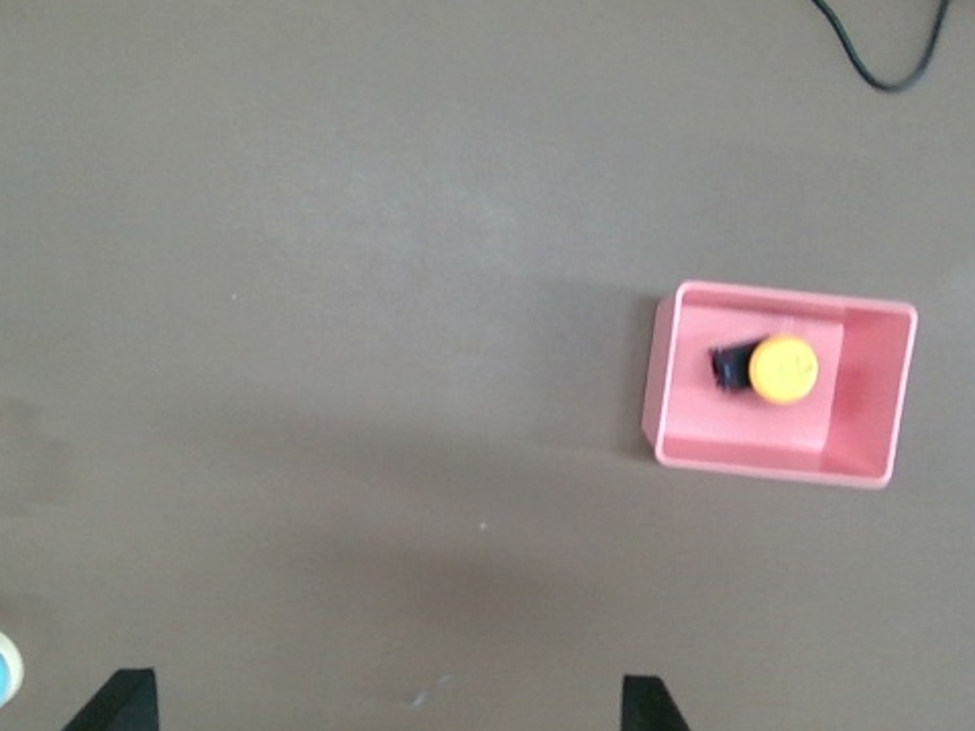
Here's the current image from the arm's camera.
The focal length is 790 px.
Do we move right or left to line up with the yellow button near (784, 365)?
right
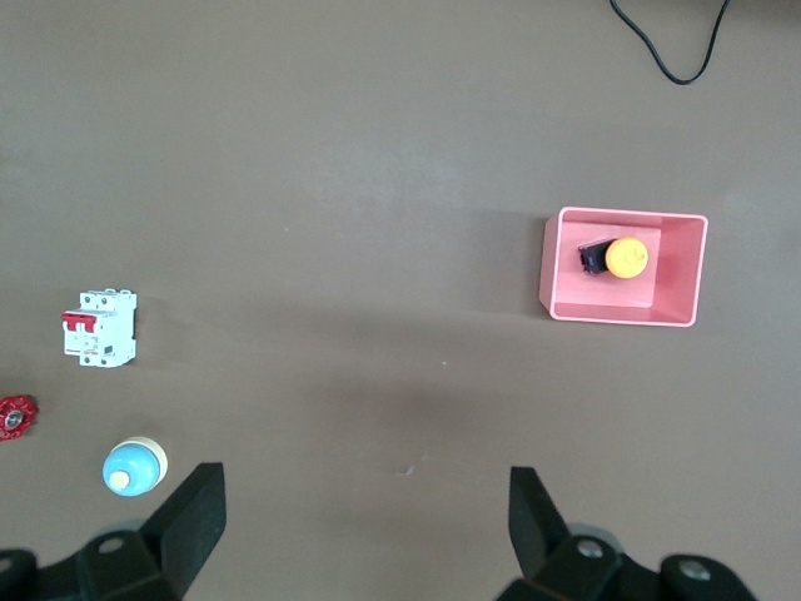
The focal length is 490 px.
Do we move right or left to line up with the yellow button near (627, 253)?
right
